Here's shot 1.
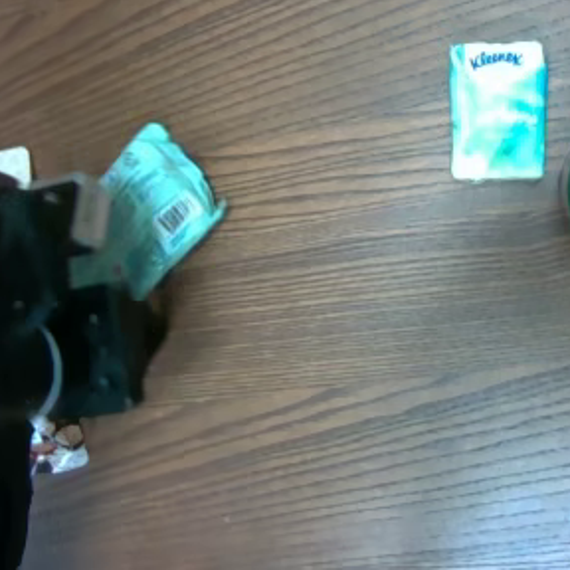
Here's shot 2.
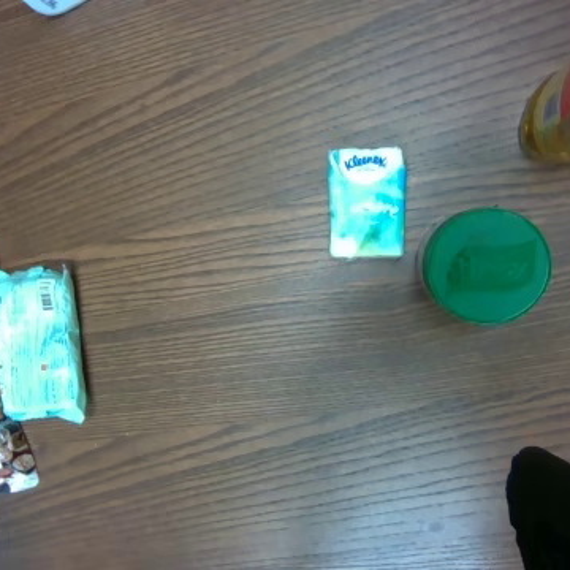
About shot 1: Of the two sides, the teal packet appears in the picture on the left.
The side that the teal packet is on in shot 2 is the left.
